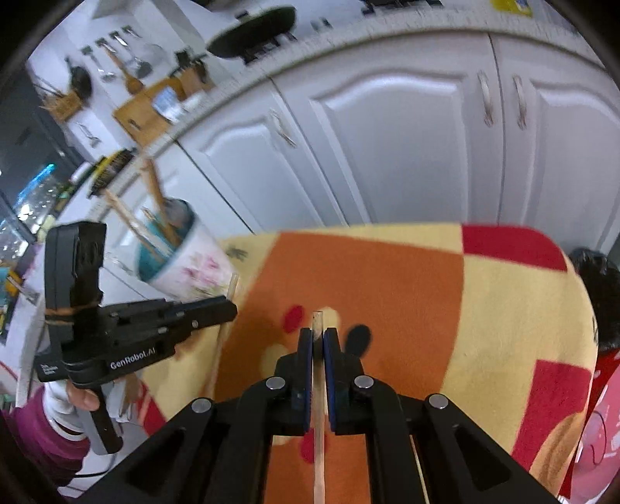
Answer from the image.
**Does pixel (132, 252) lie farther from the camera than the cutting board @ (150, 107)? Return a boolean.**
False

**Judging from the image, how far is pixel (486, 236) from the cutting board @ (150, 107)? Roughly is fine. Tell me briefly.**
Estimated: 1.25 m.

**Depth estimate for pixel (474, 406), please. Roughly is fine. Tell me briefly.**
0.14 m.

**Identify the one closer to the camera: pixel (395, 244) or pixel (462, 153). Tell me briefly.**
Pixel (395, 244) is closer to the camera.

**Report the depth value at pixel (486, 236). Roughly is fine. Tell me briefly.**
Maybe 0.21 m.

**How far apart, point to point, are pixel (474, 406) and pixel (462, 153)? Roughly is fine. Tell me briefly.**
Roughly 0.47 m in a straight line.

